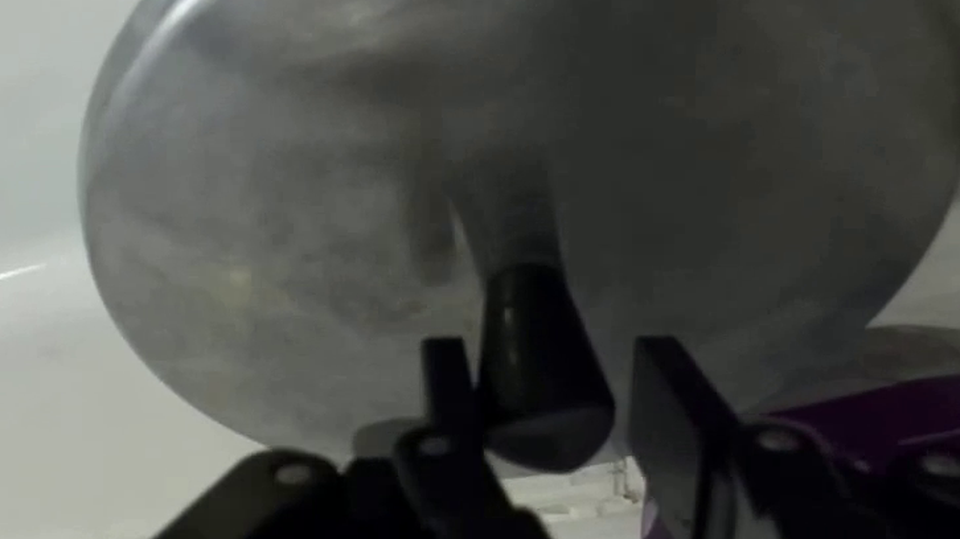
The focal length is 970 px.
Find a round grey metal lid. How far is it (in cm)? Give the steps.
Location: (557, 33)
Opposite edges: (81, 170), (959, 56)
Span in pixels = sqrt((959 - 81)^2 + (170 - 56)^2) = 885 px
True span ≈ 13.6 cm
Distance = focal length * true span / span in pixels = 970 * 13.6 / 885 = 14.9 cm
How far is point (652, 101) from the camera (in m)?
0.146
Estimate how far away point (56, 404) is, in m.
0.237
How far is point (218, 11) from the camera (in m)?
0.132
